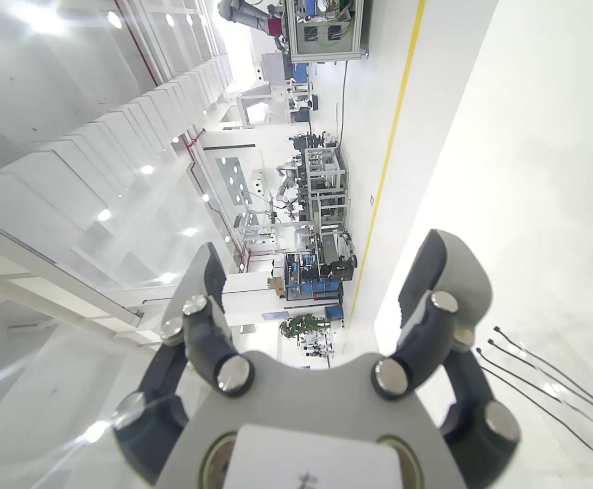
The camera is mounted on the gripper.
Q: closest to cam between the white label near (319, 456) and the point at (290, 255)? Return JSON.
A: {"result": "white label near (319, 456)"}
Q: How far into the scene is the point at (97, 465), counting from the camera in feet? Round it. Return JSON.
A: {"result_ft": 10}
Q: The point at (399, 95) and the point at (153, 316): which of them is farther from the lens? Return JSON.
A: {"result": "point at (153, 316)"}
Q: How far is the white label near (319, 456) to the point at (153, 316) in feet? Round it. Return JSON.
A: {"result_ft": 19}
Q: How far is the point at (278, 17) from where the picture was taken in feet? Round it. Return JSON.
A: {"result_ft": 8}
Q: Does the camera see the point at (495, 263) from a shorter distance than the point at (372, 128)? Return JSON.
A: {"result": true}
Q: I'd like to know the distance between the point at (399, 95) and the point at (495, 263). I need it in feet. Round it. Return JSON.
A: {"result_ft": 7}
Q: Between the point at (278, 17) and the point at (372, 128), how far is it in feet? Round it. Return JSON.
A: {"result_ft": 6}
